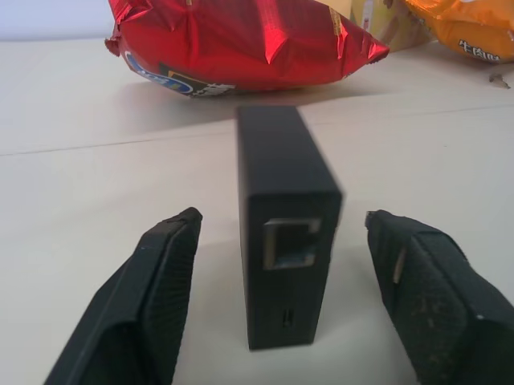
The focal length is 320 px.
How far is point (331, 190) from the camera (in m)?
0.066
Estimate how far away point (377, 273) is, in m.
0.094
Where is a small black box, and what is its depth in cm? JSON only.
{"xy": [276, 160], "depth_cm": 7.5}
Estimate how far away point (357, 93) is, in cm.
25.9
